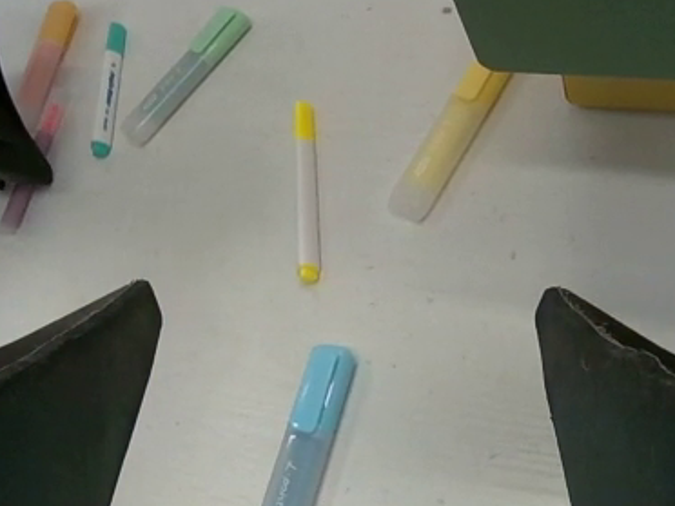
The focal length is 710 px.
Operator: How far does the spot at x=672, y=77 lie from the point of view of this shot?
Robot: approx. 20.3 cm
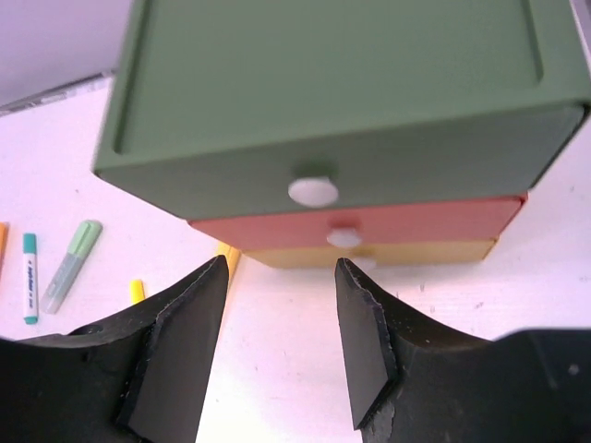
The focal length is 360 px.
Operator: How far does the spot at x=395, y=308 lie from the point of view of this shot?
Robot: approx. 9.3 cm
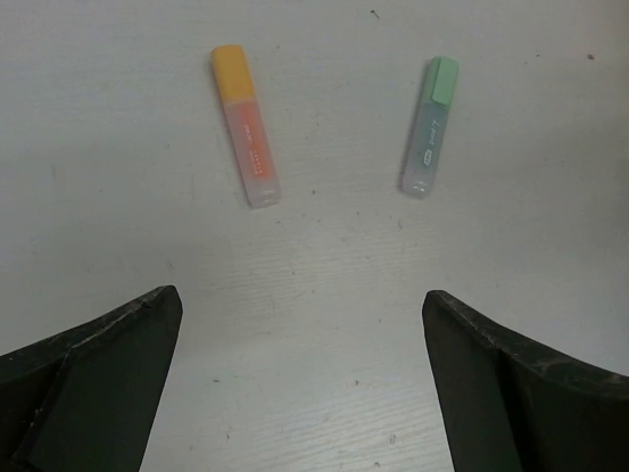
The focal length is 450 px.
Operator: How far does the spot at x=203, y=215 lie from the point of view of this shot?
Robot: approx. 30.7 cm
